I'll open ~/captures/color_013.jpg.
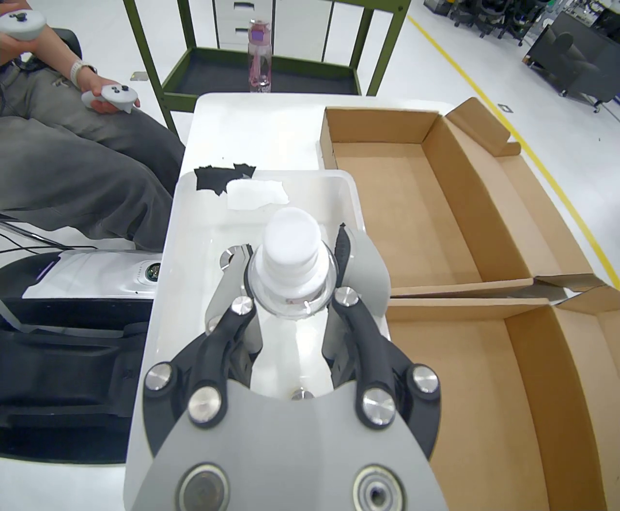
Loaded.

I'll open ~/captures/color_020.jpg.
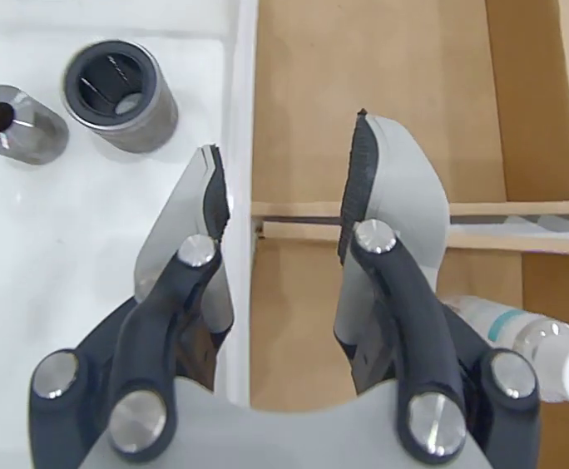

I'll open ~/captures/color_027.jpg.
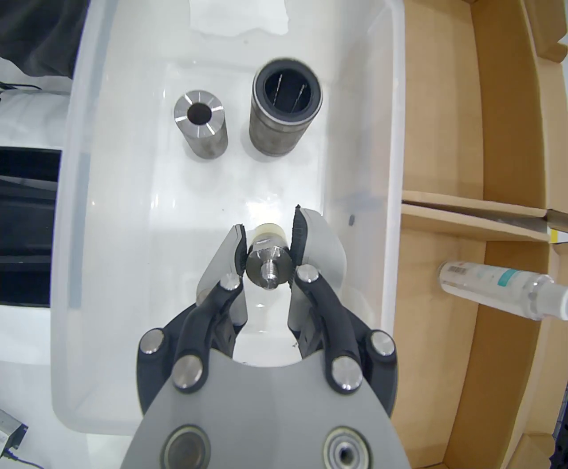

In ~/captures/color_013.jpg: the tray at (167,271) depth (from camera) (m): 0.203
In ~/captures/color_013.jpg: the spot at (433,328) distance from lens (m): 0.287
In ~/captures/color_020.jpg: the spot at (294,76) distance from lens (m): 0.279
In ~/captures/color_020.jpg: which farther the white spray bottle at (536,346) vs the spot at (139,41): spot at (139,41)
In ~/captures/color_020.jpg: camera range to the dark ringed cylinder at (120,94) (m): 0.247
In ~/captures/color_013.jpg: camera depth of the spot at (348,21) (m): 2.390
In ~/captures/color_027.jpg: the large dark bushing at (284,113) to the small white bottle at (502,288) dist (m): 0.241
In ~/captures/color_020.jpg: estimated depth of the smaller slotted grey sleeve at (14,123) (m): 0.215
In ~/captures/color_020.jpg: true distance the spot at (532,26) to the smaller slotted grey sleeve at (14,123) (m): 0.344
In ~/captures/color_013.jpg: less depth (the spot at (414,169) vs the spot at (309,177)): spot at (309,177)
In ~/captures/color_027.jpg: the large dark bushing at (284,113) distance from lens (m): 0.150
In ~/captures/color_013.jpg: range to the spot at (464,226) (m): 0.353
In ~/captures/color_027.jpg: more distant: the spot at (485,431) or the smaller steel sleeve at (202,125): spot at (485,431)
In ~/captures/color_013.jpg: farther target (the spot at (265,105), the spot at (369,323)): spot at (265,105)
